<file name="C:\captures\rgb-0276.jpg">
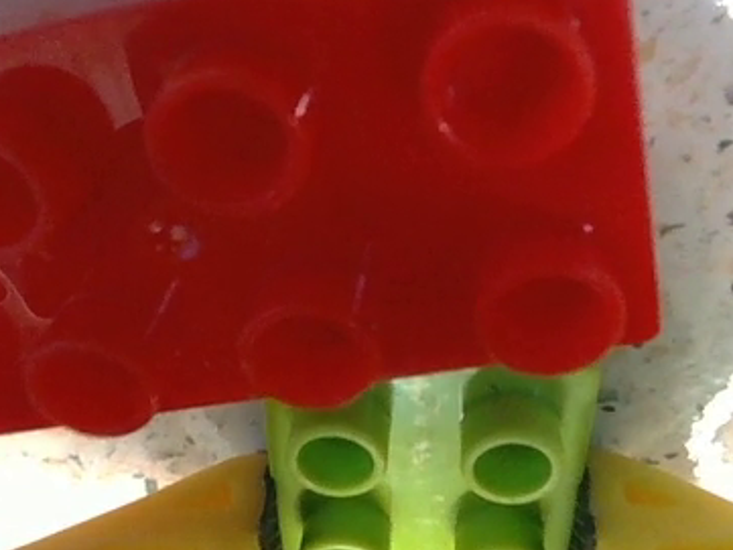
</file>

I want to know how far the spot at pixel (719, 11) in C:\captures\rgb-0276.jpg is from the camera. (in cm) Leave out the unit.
6.0
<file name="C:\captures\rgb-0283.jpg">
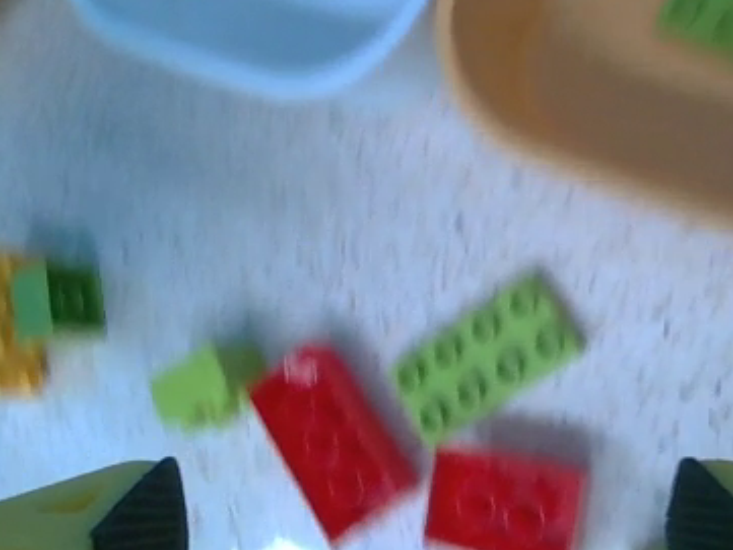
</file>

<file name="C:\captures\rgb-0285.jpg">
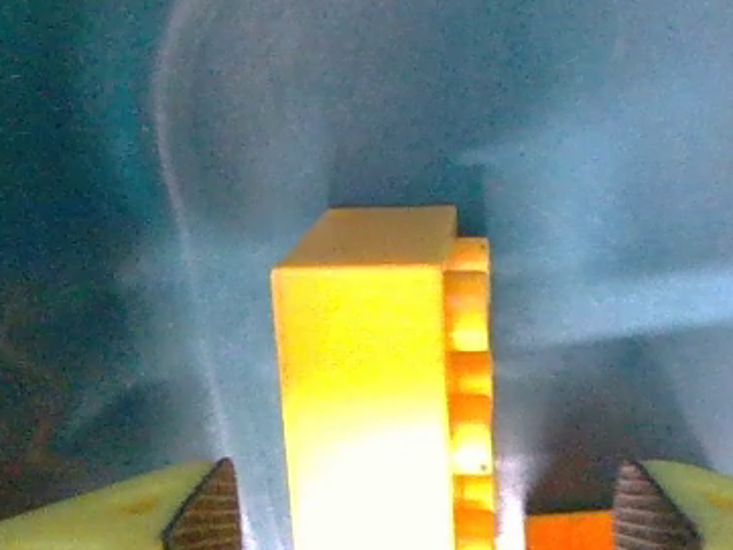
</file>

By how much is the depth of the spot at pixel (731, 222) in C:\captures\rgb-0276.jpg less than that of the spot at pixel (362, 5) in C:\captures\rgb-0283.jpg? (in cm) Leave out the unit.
24.6
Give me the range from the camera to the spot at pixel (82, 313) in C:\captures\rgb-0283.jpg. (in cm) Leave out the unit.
35.2
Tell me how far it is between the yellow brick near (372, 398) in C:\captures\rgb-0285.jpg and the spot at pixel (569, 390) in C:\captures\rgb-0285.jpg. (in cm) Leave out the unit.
4.3
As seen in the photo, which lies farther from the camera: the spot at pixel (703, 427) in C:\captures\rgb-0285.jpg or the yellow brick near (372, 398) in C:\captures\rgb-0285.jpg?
spot at pixel (703, 427) in C:\captures\rgb-0285.jpg
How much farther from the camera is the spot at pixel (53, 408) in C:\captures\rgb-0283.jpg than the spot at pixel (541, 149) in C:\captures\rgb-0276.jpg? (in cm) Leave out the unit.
32.2
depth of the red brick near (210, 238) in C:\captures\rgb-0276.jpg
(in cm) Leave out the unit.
5.5
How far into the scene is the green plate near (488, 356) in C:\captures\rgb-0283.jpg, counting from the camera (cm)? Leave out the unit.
27.4
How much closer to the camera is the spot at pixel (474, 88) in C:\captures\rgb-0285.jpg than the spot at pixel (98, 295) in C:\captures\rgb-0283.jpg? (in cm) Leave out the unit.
25.1
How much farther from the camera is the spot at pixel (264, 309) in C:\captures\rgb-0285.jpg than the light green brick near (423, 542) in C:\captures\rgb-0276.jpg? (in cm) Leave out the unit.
4.0
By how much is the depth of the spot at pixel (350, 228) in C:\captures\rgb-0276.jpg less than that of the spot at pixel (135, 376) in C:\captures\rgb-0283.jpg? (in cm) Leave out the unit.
29.6
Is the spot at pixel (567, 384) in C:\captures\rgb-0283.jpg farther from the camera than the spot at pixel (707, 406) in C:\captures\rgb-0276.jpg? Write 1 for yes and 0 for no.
1
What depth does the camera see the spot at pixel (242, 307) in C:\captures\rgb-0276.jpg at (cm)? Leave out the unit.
5.7
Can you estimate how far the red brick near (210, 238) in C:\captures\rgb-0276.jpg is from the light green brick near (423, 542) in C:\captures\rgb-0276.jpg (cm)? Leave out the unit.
4.6
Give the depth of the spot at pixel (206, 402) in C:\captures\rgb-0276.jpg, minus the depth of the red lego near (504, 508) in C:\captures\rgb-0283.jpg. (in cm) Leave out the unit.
-19.2
